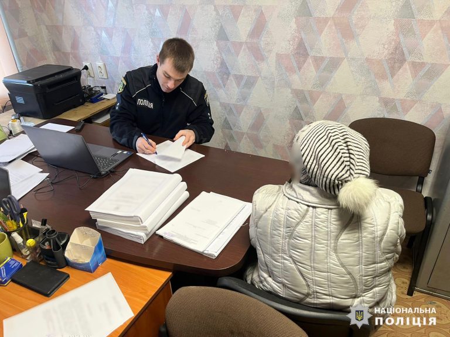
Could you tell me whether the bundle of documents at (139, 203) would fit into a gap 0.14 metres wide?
nope
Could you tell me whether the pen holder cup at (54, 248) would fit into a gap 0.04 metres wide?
nope
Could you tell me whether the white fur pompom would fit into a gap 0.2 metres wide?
yep
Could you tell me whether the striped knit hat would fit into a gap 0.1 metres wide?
nope
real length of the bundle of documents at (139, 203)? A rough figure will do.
approx. 0.3 metres
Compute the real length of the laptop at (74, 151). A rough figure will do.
approx. 0.4 metres
